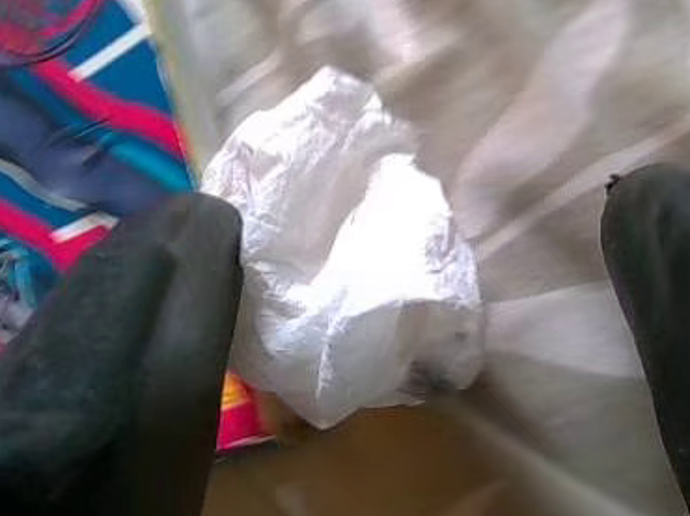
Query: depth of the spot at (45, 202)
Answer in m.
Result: 0.133
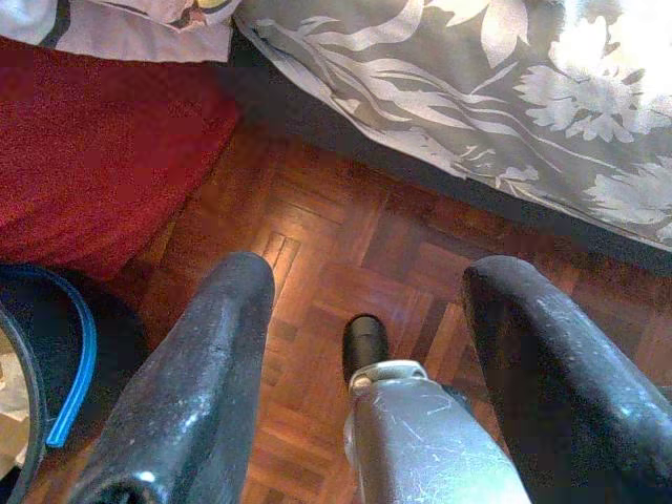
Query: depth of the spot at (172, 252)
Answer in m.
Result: 0.650
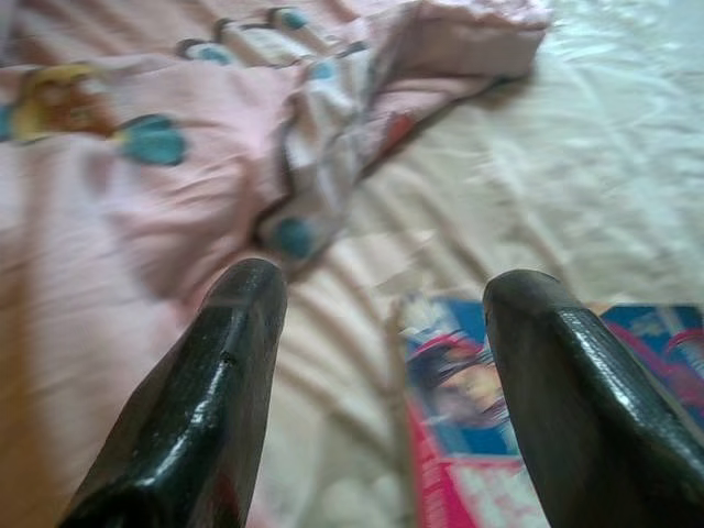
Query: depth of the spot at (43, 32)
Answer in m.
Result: 0.293
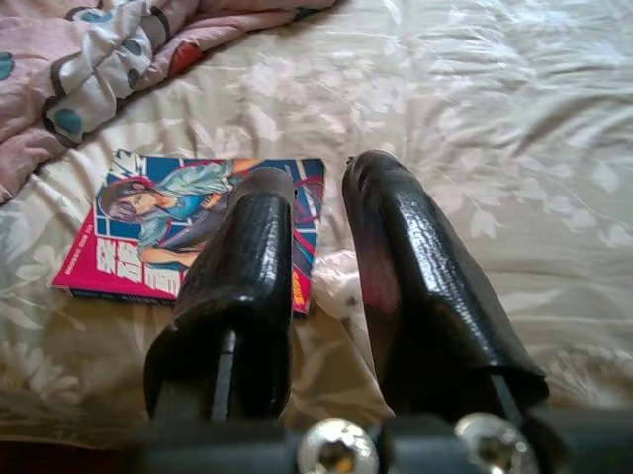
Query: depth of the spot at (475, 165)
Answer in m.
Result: 0.319
